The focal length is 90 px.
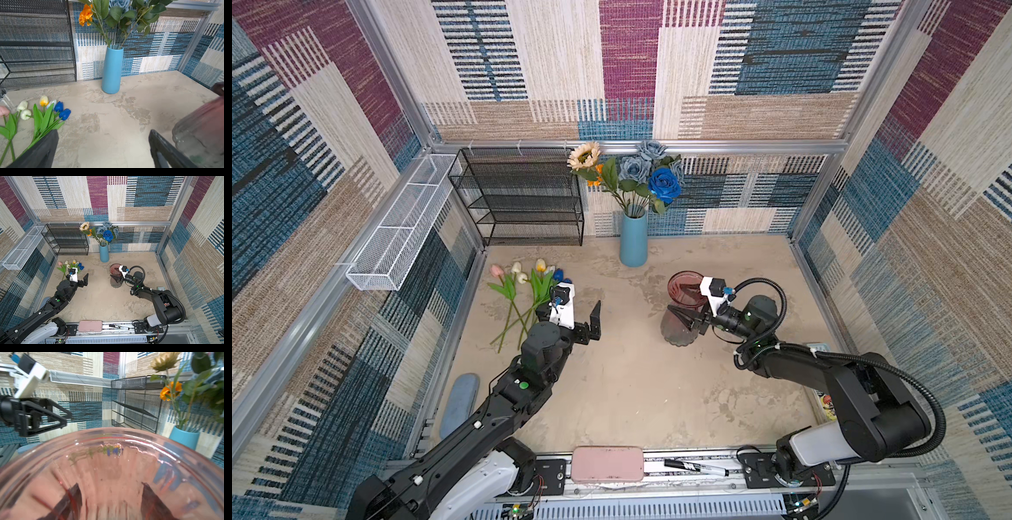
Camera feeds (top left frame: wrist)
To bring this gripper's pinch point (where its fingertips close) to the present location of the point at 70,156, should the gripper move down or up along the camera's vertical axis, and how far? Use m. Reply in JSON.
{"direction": "down", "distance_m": 0.155}

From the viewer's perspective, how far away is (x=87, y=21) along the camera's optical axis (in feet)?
1.093

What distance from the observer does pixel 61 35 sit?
42.4 centimetres

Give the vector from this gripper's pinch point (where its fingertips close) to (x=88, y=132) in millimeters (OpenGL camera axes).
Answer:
(-74, -115, -241)

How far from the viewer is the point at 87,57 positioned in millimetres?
530

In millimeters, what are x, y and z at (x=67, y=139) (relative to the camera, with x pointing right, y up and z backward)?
(-153, -176, -309)

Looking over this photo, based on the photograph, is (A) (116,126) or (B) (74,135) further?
(A) (116,126)

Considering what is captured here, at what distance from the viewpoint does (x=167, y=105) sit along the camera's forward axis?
487mm

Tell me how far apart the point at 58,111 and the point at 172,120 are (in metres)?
0.469

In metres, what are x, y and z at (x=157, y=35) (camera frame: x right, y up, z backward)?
(0.276, 0.281, -0.609)

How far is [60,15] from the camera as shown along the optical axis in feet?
1.248

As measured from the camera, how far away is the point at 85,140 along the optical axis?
1.030ft

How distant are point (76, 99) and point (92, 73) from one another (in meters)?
0.206

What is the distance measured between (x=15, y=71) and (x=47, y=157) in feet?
1.890

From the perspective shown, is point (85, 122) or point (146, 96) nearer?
point (85, 122)

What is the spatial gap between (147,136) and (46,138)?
356mm

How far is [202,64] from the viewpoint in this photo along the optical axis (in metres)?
0.692

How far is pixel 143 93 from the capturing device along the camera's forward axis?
0.534 metres

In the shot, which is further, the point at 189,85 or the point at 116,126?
the point at 189,85

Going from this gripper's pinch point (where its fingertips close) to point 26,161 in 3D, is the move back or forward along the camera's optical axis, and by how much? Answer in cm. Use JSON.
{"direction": "back", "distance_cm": 4.1}

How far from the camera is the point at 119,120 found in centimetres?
39.0

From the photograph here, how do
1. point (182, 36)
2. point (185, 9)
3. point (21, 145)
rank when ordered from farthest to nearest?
point (182, 36) > point (185, 9) > point (21, 145)

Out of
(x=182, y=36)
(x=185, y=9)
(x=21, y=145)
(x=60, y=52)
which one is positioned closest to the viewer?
(x=21, y=145)

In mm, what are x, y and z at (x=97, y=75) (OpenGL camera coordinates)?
(-101, 53, -614)

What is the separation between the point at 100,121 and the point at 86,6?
1.297 ft

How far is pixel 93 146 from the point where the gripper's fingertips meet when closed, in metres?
0.258

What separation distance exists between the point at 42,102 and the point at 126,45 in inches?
20.29
